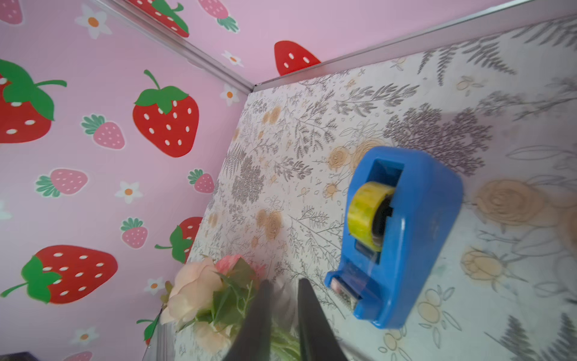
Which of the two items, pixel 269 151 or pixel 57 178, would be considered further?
pixel 57 178

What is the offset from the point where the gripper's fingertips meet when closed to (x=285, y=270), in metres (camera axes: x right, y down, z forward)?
(0.000, 0.064, 0.171)

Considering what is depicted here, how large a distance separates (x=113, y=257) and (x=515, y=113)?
0.85 meters

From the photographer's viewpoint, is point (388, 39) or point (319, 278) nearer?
point (319, 278)

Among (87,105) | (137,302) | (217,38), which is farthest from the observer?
(137,302)

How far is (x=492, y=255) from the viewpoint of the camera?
12.3cm

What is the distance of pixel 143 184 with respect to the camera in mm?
594

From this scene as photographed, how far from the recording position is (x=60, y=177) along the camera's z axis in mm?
504

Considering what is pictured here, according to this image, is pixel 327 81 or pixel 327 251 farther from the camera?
pixel 327 81

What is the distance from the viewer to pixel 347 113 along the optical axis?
25.8cm

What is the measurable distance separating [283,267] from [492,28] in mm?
299

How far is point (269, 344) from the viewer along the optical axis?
0.08m

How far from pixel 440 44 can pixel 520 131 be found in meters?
0.11

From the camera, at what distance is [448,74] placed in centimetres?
17.4

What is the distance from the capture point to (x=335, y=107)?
0.916 feet

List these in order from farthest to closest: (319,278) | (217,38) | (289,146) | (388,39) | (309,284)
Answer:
(217,38), (289,146), (388,39), (319,278), (309,284)

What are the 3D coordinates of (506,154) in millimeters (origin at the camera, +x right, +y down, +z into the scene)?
(143, -14, 130)

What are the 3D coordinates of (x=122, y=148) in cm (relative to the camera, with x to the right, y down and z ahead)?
(-44.6, -7.3, 55.2)

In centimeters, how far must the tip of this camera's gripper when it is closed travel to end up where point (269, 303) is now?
1.8

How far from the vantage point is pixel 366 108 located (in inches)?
9.26

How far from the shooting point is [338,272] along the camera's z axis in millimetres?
160

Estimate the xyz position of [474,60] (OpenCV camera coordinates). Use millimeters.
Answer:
(151, -87, 161)

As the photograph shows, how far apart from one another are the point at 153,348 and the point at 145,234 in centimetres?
35.2

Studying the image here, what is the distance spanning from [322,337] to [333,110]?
0.26 m

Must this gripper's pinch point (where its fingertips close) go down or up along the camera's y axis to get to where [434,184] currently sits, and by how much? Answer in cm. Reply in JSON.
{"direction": "up", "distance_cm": 4.6}

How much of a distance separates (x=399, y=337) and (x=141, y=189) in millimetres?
681

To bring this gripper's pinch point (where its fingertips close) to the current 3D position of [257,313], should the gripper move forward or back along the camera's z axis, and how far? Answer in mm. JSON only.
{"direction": "back", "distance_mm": 23}
